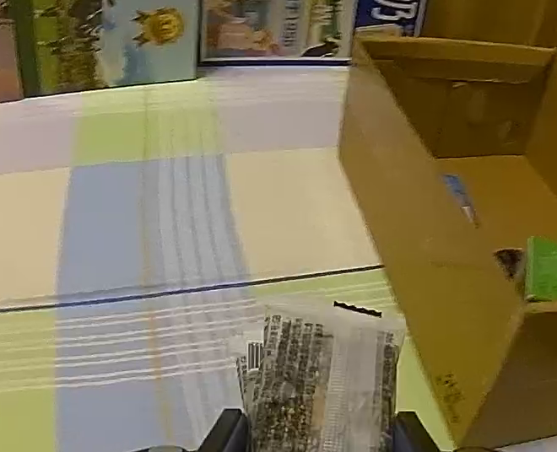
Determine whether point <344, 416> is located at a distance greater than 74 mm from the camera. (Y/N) Y
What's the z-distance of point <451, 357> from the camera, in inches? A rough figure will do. approx. 14 in
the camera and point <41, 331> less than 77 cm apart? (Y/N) Y
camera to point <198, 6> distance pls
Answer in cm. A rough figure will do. approx. 67 cm
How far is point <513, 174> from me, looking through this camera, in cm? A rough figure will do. approx. 62 cm
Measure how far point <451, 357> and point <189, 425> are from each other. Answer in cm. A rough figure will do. approx. 17 cm
